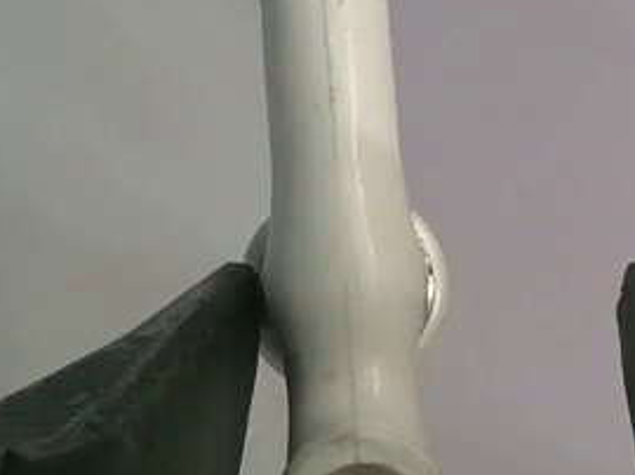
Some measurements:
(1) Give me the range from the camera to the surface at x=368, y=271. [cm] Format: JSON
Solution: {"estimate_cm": 12.5}
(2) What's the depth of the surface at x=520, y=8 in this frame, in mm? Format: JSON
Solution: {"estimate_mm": 833}
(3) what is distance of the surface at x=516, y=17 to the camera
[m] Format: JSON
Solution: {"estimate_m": 0.832}
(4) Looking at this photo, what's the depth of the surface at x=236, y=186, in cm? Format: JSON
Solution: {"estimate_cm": 79.4}
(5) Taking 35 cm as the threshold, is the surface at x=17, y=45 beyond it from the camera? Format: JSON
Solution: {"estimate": true}
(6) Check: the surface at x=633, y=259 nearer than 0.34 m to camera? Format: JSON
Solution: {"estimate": false}
